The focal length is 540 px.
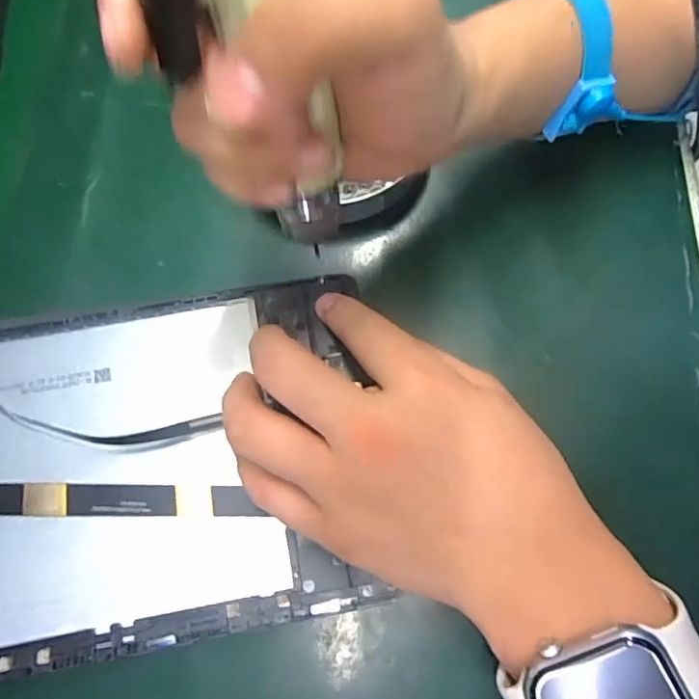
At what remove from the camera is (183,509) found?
23.4cm

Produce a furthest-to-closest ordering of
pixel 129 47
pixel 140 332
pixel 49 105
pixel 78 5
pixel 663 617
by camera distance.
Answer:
pixel 78 5, pixel 49 105, pixel 140 332, pixel 663 617, pixel 129 47

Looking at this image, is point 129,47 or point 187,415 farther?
point 187,415

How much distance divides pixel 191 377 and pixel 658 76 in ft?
0.926

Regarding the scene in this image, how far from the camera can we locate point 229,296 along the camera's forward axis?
26.6 centimetres

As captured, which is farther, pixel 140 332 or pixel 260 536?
pixel 140 332

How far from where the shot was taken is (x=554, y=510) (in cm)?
19.1

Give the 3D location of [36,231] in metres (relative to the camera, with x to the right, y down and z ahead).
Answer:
(-0.178, -0.066, 0.318)

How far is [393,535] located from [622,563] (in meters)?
0.083

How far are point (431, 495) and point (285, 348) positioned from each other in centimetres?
7.6

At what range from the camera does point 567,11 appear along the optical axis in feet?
0.744

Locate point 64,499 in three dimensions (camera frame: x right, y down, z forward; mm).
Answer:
(-122, 65, 236)

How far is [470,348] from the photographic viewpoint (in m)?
0.284

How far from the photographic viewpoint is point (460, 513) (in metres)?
0.188

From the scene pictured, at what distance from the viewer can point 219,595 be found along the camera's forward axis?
224 millimetres

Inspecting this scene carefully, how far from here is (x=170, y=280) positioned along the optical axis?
296mm

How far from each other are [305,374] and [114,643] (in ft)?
0.437

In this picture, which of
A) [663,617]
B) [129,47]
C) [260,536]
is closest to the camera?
[129,47]

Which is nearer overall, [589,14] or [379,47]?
[379,47]

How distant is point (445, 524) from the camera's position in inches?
7.39

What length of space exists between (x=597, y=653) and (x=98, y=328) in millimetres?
245

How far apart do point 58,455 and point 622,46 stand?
0.333 m

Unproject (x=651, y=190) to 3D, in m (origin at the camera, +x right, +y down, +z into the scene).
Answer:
(0.174, -0.090, 0.305)
